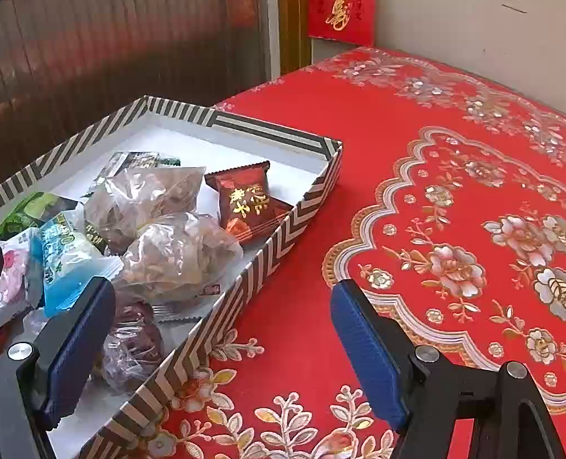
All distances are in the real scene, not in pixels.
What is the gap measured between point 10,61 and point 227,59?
0.440 metres

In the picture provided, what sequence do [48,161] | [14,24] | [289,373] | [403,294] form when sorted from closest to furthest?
[289,373]
[403,294]
[48,161]
[14,24]

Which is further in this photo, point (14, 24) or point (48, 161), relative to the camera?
point (14, 24)

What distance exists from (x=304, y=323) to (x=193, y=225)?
0.084m

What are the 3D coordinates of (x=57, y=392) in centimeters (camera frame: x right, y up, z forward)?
(-4.9, -3.9, 6.0)

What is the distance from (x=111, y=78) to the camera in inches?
18.20

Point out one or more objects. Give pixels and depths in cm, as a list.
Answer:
- worktop [477,181]: 29.7 cm

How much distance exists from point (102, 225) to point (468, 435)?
23.9 centimetres

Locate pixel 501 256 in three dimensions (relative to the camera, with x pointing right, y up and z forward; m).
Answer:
(0.173, -0.024, 0.230)

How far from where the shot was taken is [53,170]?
0.260 meters

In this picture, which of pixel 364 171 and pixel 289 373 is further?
pixel 364 171

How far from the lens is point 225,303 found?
6.37 inches

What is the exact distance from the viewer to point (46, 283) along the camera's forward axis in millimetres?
144

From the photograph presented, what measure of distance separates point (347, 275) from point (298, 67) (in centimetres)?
68.8

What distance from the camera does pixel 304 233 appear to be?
243mm

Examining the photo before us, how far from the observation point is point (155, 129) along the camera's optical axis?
33.9 cm

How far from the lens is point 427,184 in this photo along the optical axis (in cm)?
29.0

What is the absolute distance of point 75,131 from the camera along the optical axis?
0.454 meters
